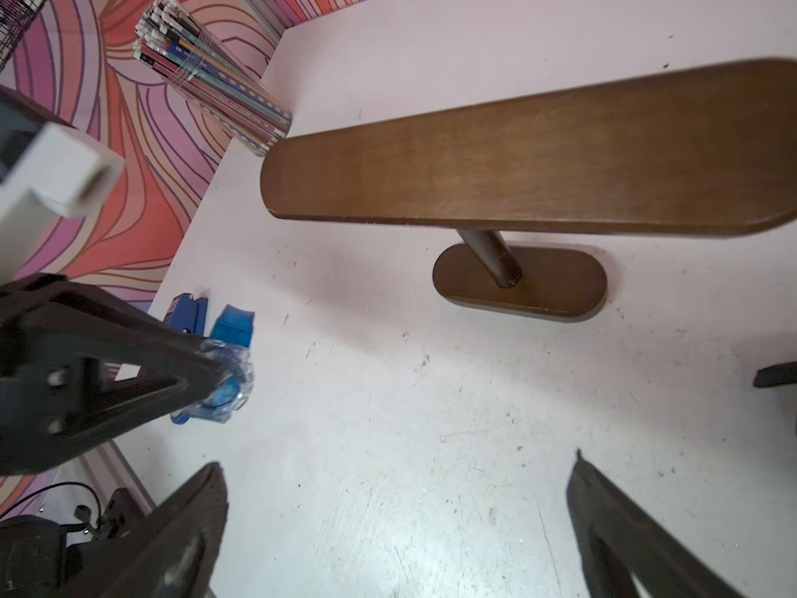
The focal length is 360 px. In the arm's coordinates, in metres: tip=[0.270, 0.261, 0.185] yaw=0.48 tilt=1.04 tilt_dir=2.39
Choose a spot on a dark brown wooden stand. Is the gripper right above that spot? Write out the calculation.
Dark brown wooden stand: at (717, 150)
Going straight down, the gripper lands at: (533, 484)
Gap right in the picture ≈ 0.095 m
Gap up in the picture ≈ 0.078 m
Picture right, in the arm's axes = (cos(yaw), sin(yaw)) = (cos(0.48), sin(0.48)) = (0.887, 0.462)
Picture up, in the arm's axes = (-sin(yaw), cos(yaw)) = (-0.462, 0.887)
Move = gap right · picture right + gap up · picture up = 0.095 · (0.887, 0.462) + 0.078 · (-0.462, 0.887) = (0.048, 0.113) m
Target = tip + move = (0.270, 0.261) + (0.048, 0.113) = (0.318, 0.374) m
Distance to move = √(0.048² + 0.113²) = 0.123 m
Lined up (within 0.02 m)? 0.123 ≥ 0.02, so no
